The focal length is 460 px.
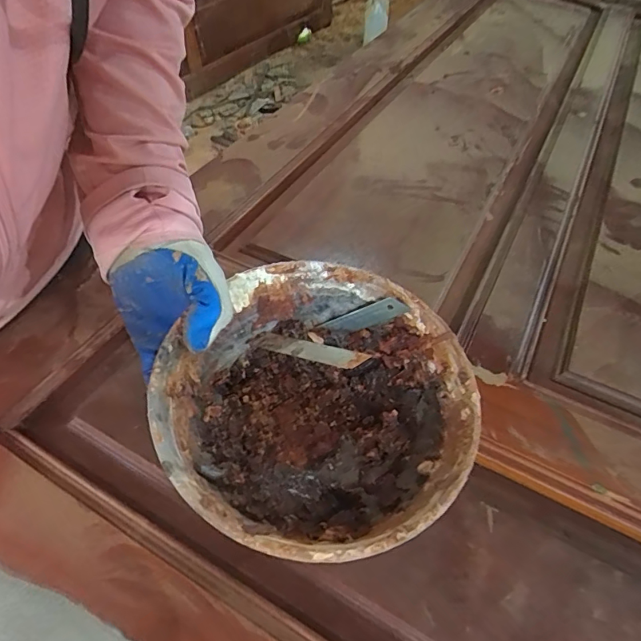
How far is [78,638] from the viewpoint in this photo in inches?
7.72

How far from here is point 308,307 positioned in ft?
1.276

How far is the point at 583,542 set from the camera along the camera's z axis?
1.043 ft

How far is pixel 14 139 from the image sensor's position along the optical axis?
0.576 ft

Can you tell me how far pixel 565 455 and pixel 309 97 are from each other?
644 millimetres

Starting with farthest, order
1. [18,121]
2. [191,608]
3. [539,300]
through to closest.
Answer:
1. [539,300]
2. [191,608]
3. [18,121]

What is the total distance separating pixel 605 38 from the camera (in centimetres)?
101.4

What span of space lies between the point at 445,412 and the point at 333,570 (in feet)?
0.425

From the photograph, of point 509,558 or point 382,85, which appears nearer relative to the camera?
point 509,558

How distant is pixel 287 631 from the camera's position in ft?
0.904

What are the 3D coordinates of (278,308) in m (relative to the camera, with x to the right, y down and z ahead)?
(-0.035, -0.010, 0.380)

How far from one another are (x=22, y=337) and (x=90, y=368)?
0.072m

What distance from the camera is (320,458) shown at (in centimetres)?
32.8

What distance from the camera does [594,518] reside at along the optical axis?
12.99 inches

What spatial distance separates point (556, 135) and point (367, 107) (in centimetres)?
29.5

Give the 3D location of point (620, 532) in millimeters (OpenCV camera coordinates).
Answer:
(212, 150, 324)

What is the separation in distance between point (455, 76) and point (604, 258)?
479 millimetres

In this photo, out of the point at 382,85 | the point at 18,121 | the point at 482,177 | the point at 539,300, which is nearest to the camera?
the point at 18,121

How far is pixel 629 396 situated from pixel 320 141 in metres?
0.504

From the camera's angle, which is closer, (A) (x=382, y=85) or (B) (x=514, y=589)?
(B) (x=514, y=589)

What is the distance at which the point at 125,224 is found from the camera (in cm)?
32.2

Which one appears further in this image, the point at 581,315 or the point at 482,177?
the point at 482,177

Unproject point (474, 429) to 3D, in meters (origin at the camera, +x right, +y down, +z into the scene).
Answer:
(0.097, 0.069, 0.288)
